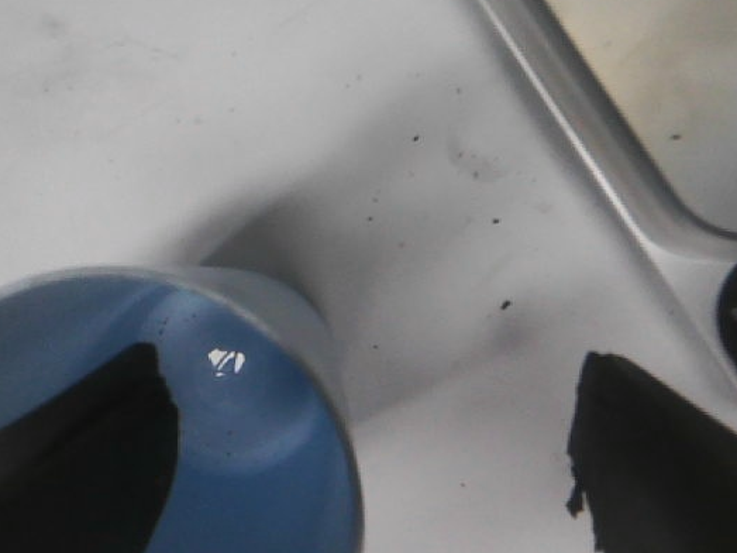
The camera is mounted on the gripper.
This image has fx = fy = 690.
(1) For this image, determine the depth of pixel 665,336. In cm, please. Just the number.
Solution: 18.4
(2) Guess how far pixel 362,246 is from the lens. In cm, please. Just the number.
Solution: 18.5
(3) Can you tell if pixel 539,122 is more than 8 centimetres away from the camera? Write 1 for yes and 0 for no.
Solution: 1
(4) Which is nearer to the camera, would you say: pixel 713,37 or pixel 244,502?
Solution: pixel 713,37
(5) What depth would a depth sensor at the camera report for pixel 90,442 in cm? Just the number.
Solution: 8.6
(6) Range to pixel 664,165 in cm? Just the number.
Solution: 14.5
